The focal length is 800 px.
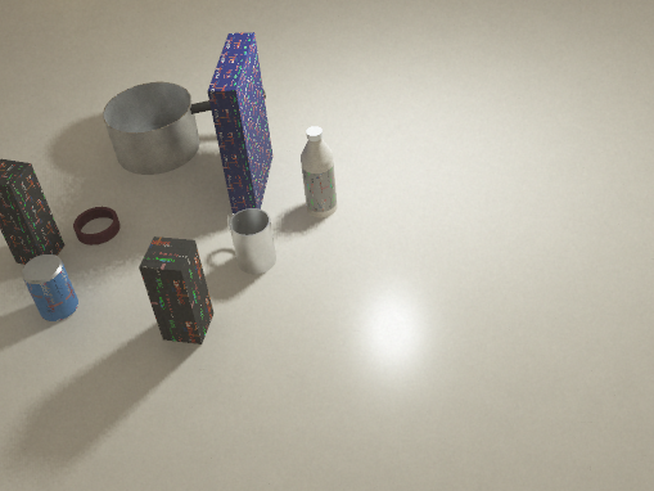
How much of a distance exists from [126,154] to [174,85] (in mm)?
204

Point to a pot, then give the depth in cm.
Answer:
[149,116], 186.6 cm

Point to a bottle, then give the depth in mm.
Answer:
[319, 175], 1531 mm

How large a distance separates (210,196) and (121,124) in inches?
12.68

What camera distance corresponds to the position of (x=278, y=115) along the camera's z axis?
1879 mm

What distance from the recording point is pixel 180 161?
175.6 cm

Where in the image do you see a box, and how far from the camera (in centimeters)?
(177,289), 129.5 centimeters

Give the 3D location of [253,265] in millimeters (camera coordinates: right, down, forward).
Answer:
(-137, 37, 1488)

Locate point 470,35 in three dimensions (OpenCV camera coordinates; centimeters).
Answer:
(36.6, -53.7, 206.7)

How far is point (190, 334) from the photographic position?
1.374m

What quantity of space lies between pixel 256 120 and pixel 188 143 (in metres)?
0.239

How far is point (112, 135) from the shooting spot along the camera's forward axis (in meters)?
1.711

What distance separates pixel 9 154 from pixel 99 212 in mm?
372

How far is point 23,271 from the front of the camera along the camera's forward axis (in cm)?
139.5

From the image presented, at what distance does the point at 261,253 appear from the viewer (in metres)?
1.473

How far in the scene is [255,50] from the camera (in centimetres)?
155.8

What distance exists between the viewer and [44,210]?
1515mm
